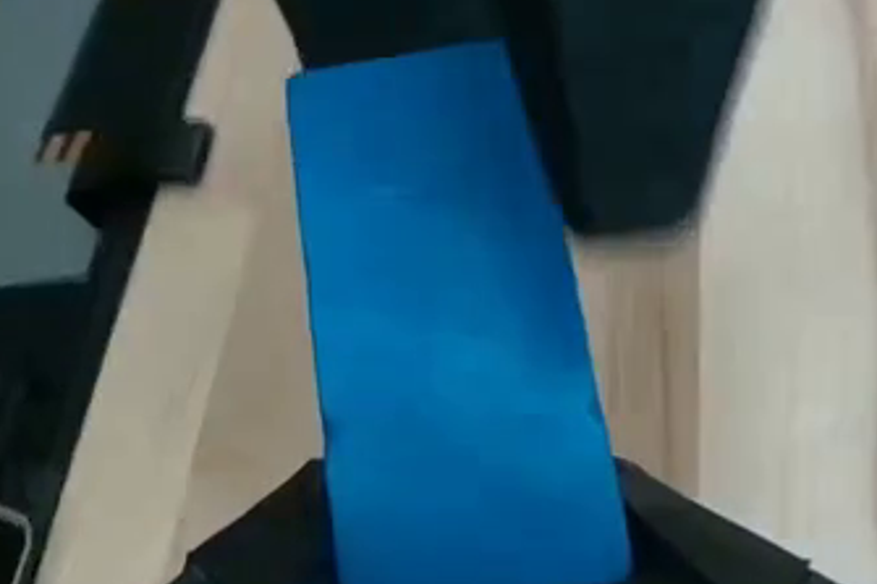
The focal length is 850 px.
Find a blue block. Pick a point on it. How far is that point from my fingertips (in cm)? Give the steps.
Where the fingertips would meet: at (482, 489), depth ≈ 10.9 cm
Blue block: at (480, 522), depth ≈ 8.6 cm
Forward = object depth - fingertip depth = 8.6 - 10.9 = -2.3 cm
Right of the fingertips ≈ -0.2 cm
Down from the fingertips ≈ 0.0 cm
Distance = sqrt(forward^2 + right^2 + down^2) = sqrt((-2.3)^2 + (-0.2)^2 + 0.0^2) = 2.3 cm
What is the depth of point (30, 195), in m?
1.630
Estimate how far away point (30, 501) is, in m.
0.250
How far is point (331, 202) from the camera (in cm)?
9.8
